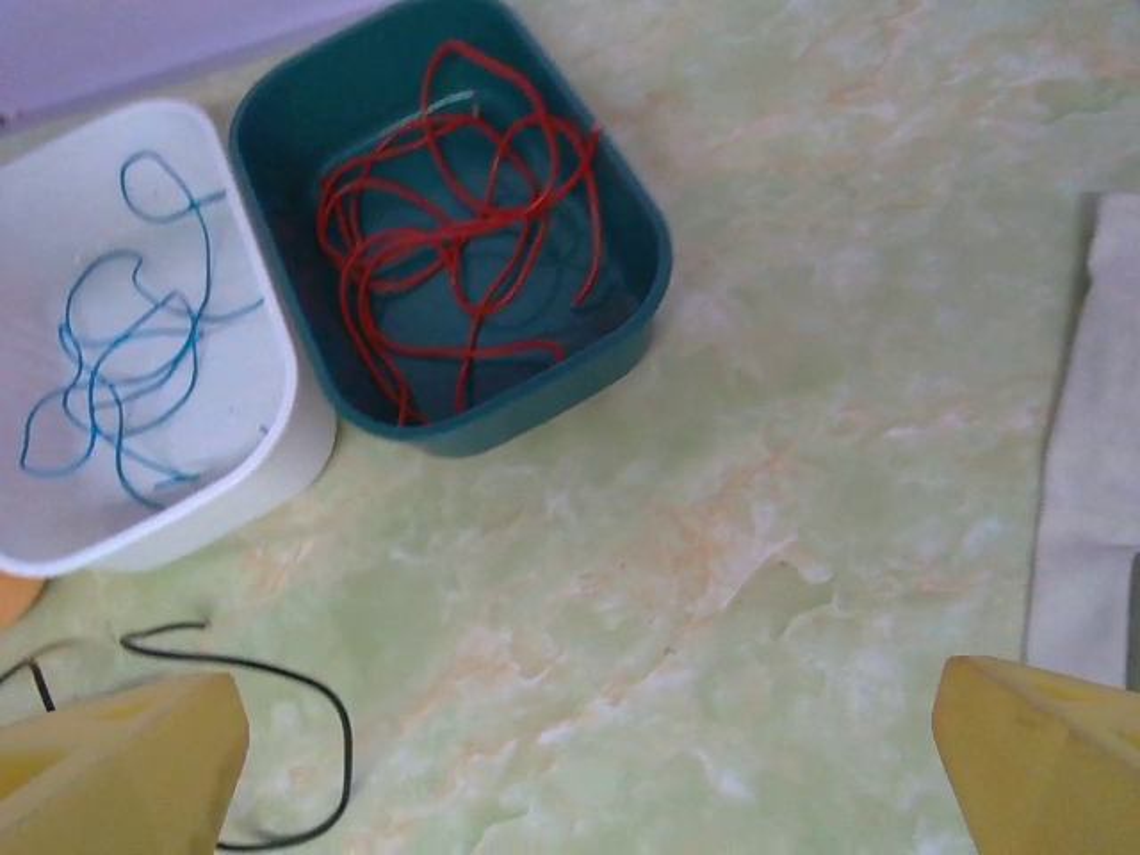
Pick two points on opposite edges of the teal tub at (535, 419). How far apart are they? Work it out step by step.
Actual size ≈ 16.5 cm
Opposite edges: (285, 306), (612, 142)
Size in pixels = sqrt((612 - 285)^2 + (306 - 142)^2) = 366 px
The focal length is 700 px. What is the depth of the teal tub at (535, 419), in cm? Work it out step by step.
Distance from the camera = focal length * actual size / size in pixels = 700 * 16.5 / 366 = 31.6 cm
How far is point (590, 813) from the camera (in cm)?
28.2
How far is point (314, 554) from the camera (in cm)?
34.0
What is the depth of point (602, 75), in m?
0.418
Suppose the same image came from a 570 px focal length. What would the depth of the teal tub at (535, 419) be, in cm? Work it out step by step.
Distance from the camera = focal length * actual size / size in pixels = 570 * 16.5 / 366 = 25.7 cm
